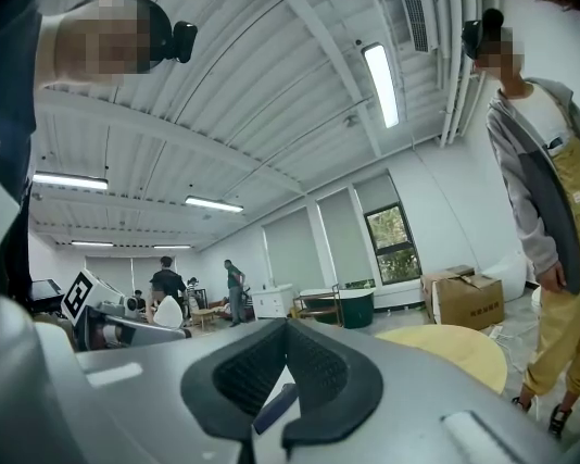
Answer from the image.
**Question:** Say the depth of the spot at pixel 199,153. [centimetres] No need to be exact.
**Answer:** 208cm

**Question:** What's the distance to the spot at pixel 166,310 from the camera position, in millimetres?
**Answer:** 1492mm

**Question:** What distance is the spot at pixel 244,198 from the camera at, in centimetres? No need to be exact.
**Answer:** 367cm

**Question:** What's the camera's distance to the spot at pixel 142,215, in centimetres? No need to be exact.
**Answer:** 307cm

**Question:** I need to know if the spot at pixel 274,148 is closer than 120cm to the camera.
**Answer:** no

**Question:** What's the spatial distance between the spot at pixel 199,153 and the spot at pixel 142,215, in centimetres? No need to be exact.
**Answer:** 246cm

